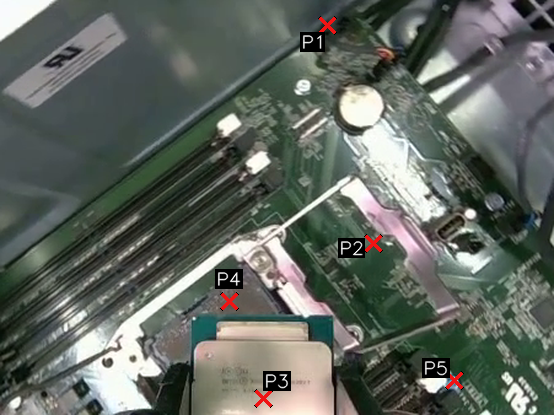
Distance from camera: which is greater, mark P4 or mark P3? mark P4
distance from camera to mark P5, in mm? 216
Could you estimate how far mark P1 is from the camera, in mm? 226
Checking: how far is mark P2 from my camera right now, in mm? 226
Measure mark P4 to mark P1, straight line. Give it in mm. 134
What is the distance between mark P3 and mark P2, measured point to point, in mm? 98
